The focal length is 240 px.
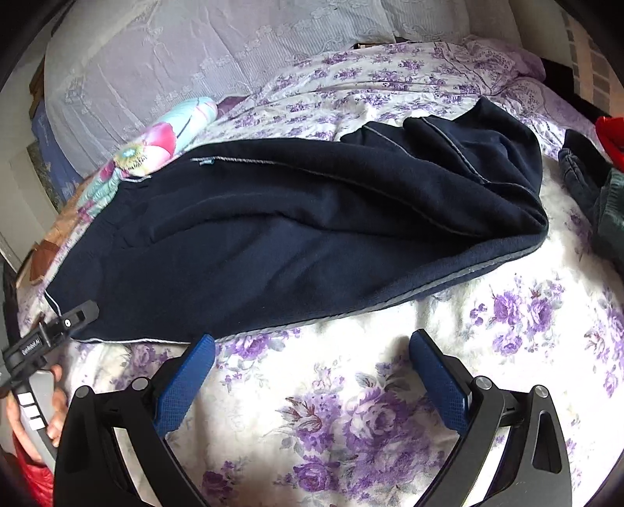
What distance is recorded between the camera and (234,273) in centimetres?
14.2

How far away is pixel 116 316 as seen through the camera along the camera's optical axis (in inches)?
6.13

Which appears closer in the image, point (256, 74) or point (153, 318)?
point (153, 318)

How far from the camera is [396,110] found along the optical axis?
30.8cm

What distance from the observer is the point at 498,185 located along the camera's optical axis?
111mm

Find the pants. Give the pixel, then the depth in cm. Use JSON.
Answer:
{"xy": [273, 242], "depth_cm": 15.7}

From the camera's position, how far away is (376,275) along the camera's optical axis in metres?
0.125

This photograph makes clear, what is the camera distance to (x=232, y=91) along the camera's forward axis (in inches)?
23.54

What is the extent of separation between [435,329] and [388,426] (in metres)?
0.051

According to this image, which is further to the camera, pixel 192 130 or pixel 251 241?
pixel 192 130

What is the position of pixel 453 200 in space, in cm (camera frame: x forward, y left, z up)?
(10.5, -7.2, 3.4)

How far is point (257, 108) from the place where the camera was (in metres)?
0.518

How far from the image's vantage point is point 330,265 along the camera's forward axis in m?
0.138

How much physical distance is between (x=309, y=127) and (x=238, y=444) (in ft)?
1.314

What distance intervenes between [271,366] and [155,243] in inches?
7.48

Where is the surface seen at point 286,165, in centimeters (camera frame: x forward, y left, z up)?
(18.5, 2.2, 8.3)

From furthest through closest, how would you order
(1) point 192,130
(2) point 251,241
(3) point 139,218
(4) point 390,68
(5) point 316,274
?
(1) point 192,130 > (4) point 390,68 > (3) point 139,218 > (2) point 251,241 > (5) point 316,274

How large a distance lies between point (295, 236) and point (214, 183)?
137 millimetres
